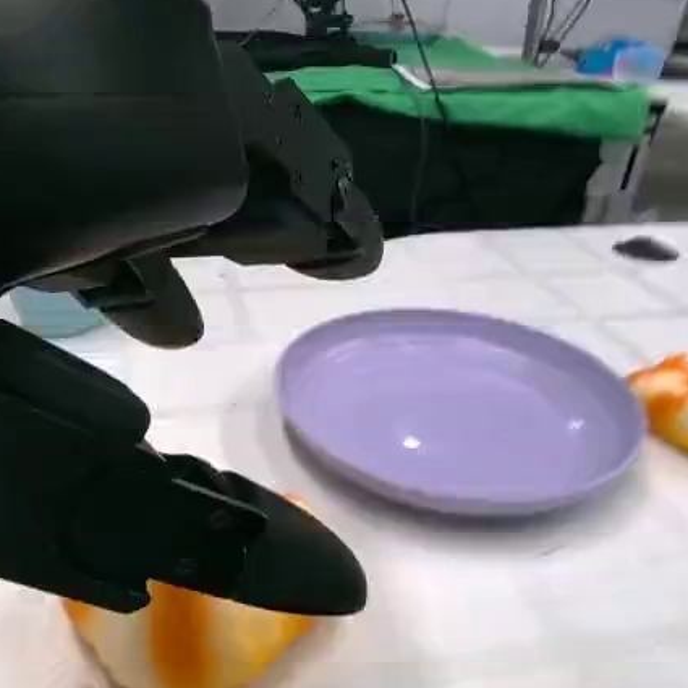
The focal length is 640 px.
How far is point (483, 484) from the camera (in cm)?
32.5
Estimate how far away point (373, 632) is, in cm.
25.2
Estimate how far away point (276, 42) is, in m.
1.33
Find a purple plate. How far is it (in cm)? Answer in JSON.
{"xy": [455, 413], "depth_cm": 38.0}
